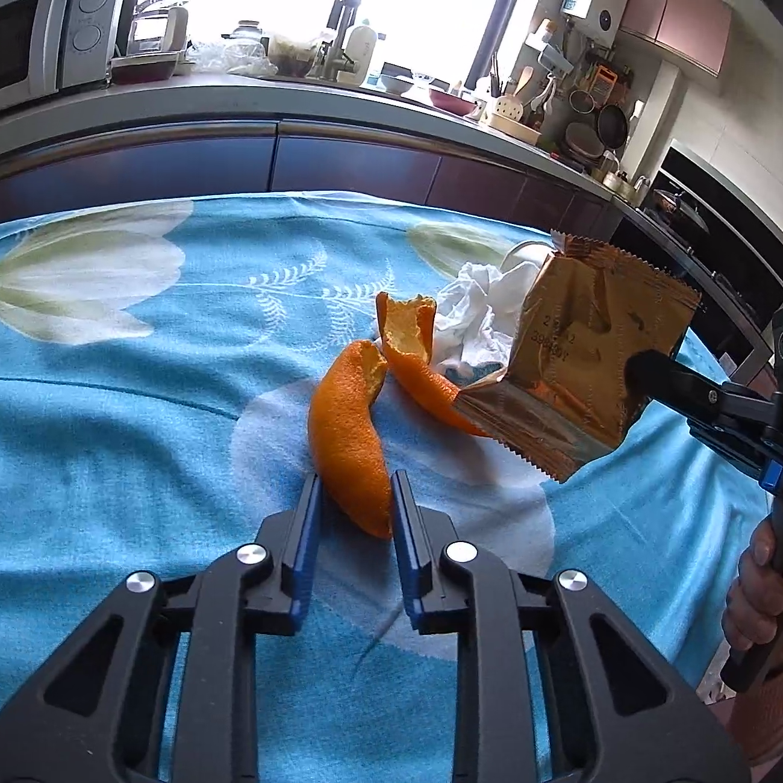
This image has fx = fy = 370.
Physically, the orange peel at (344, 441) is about 64 millimeters in length.
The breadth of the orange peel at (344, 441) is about 24 millimeters.
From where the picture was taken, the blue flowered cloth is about 119 millimeters away.
